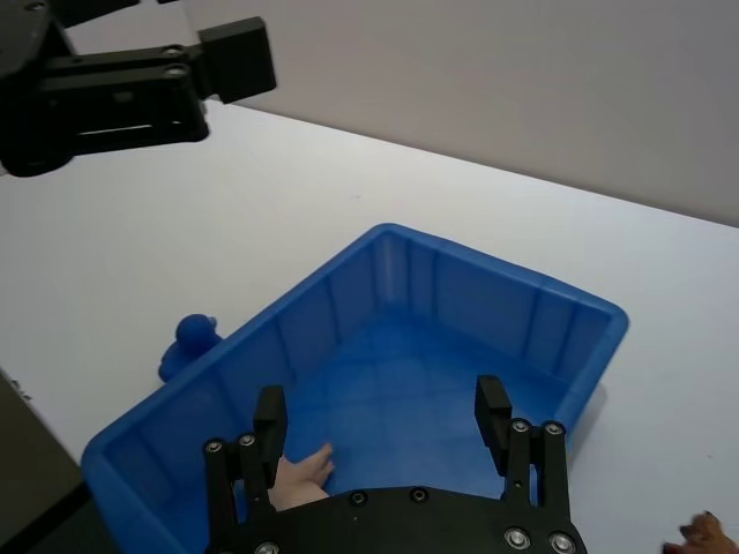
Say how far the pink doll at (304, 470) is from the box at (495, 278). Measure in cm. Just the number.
16.3
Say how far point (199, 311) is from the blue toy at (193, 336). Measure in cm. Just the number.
8.9
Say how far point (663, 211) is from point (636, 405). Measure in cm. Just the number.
24.1
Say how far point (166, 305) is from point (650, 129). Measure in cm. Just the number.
48.1
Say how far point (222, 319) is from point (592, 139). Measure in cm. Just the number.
40.6
